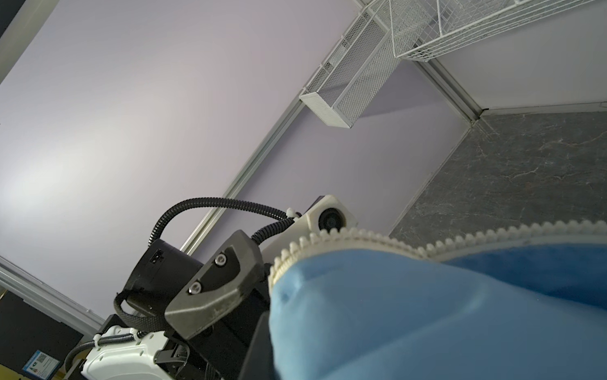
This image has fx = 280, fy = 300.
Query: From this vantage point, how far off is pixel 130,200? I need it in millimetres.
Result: about 642 millimetres
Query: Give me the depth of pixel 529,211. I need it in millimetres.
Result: about 490 millimetres
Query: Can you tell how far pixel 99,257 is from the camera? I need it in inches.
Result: about 25.6 inches
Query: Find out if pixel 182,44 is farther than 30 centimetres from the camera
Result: yep
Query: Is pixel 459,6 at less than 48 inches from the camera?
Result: yep
